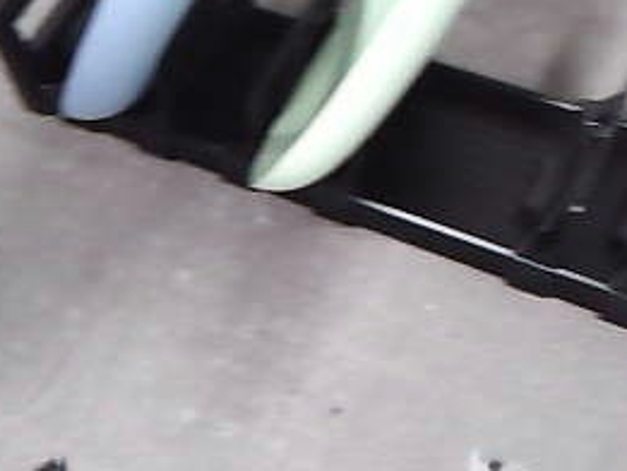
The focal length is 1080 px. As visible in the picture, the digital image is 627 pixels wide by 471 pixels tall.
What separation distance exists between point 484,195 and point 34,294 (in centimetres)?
25.3

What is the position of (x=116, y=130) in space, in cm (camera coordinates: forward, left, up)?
(63.9, 11.6, 6.2)

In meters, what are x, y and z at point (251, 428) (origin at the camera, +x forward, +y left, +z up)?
(0.543, 0.032, -0.098)

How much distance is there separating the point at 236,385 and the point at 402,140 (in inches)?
6.76

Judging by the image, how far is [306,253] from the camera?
595mm

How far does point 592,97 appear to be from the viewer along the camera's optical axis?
2.085 feet

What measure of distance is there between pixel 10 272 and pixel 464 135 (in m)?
0.267

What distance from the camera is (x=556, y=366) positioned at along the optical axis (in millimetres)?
550

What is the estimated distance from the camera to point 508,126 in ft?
2.030

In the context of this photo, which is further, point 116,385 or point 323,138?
point 116,385

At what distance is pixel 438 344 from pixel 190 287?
138 mm

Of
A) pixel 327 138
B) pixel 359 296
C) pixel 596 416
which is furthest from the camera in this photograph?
pixel 359 296

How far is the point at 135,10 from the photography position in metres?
0.504

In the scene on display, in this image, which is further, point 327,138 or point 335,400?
point 335,400

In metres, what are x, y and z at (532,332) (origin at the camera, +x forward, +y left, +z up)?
(0.560, -0.113, -0.050)

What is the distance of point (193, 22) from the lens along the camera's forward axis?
62.1 centimetres

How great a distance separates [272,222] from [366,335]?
8.8 centimetres

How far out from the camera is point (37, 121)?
65.7 cm

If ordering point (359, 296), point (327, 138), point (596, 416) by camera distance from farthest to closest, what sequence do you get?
point (359, 296) > point (596, 416) > point (327, 138)

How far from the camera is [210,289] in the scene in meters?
0.587

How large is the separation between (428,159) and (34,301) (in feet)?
0.763

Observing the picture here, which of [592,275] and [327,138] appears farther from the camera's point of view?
[592,275]

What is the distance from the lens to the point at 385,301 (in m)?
0.576
